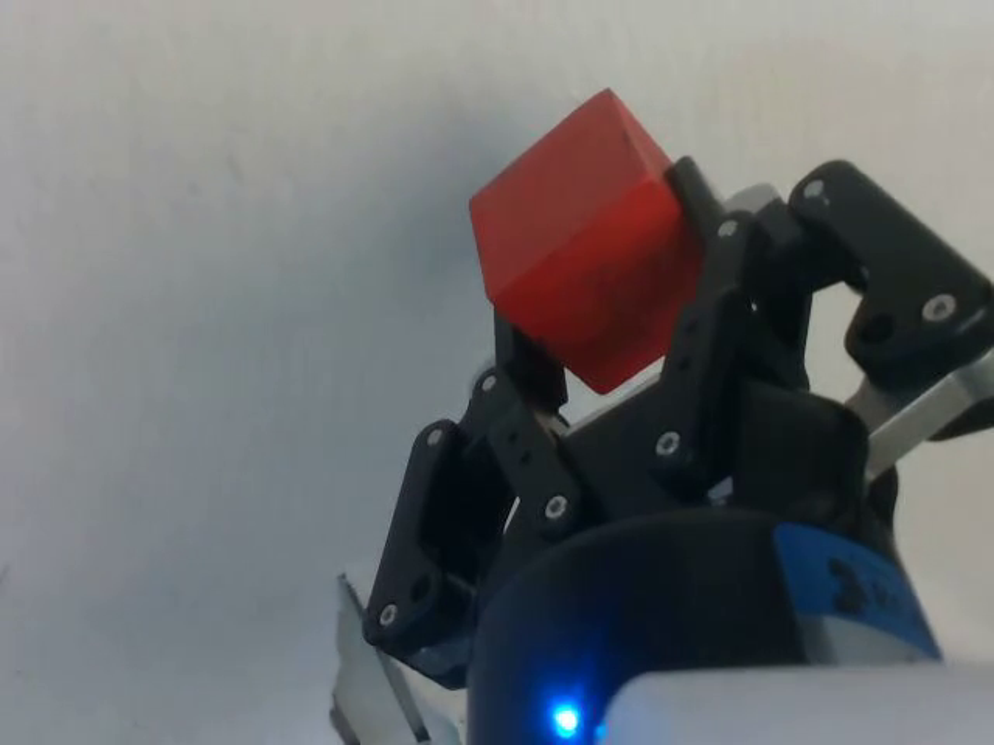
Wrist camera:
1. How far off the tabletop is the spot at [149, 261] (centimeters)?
It's 0.0 cm up.
